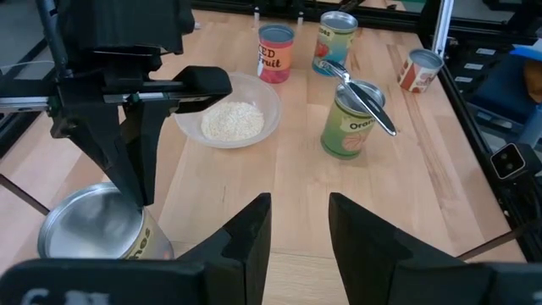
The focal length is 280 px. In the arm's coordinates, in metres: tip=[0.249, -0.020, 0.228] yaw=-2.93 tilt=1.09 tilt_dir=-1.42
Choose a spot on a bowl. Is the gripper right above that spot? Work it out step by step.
Bowl: pixel (252, 92)
Spot straight below the gripper: below the image
Error right in the image ≈ -0.025 m
Error up in the image ≈ 0.325 m
Image right, in the arm's axes = (cos(yaw), sin(yaw)) = (cos(-2.93), sin(-2.93)) = (-0.978, -0.210)
Image up, in the arm's axes = (-sin(yaw), cos(yaw)) = (0.210, -0.978)
Move = error right * image right + error up * image up = -0.025 * (-0.978, -0.210) + 0.325 * (0.210, -0.978) = (0.093, -0.313) m
Goal = tip + move = (0.249, -0.020) + (0.093, -0.313) = (0.342, -0.333) m
Distance to move = sqrt(0.093^2 + (-0.313)^2) = 0.327 m
Lined up (within 0.02 m)? 0.327 >= 0.02, so no
